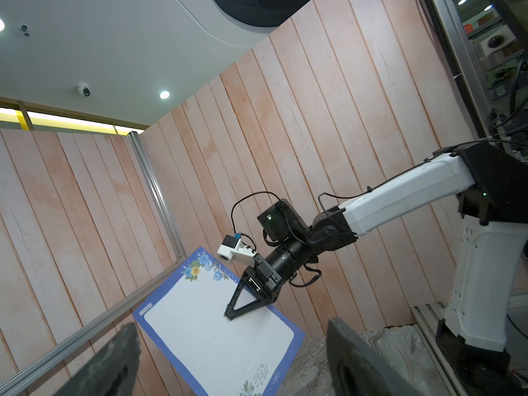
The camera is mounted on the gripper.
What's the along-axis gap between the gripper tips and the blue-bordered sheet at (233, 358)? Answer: 13.1 centimeters ahead.
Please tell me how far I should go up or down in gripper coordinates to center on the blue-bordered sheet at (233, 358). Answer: Move 24.7 centimeters down.
